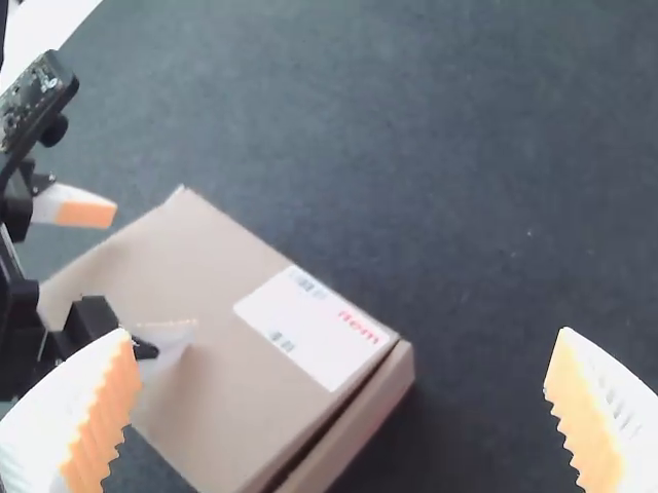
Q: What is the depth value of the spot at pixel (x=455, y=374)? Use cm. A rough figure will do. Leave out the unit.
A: 35
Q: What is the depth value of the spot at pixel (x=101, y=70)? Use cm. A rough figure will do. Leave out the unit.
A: 56
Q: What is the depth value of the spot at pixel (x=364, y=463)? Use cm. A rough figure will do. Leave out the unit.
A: 34
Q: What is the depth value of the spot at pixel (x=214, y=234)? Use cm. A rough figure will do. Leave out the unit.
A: 32
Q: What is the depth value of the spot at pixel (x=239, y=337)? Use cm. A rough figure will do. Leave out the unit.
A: 29
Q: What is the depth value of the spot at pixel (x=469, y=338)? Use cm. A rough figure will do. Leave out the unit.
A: 36
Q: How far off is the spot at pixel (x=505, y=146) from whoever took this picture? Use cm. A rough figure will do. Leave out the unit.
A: 43
